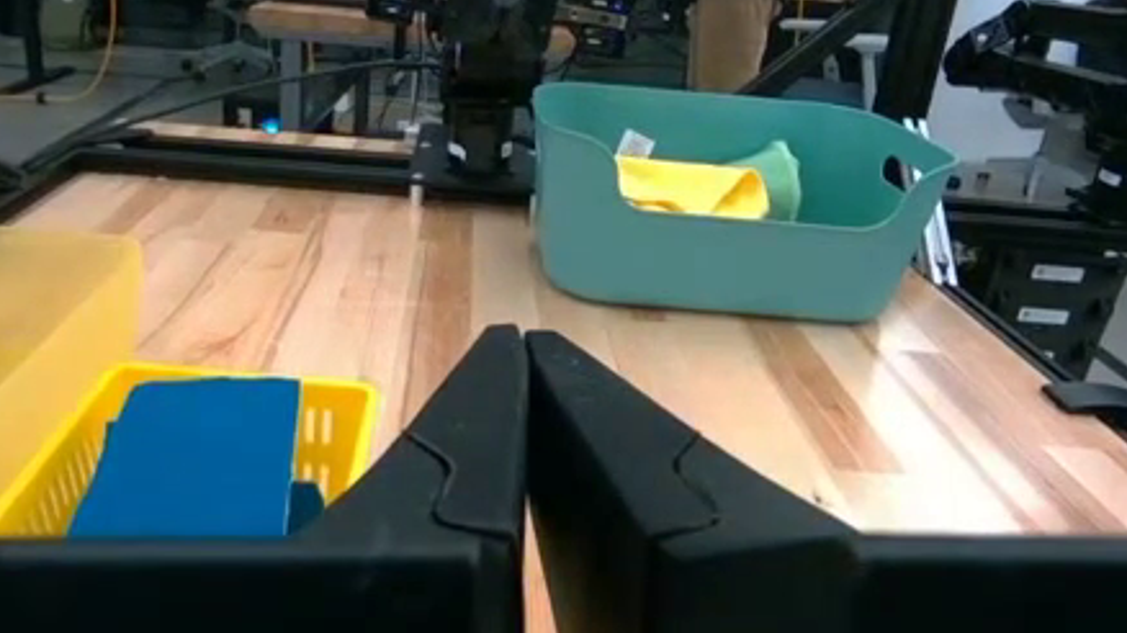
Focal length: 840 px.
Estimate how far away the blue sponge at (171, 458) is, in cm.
27.3
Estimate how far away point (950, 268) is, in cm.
66.7
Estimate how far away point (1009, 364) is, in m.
0.531
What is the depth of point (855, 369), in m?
0.514
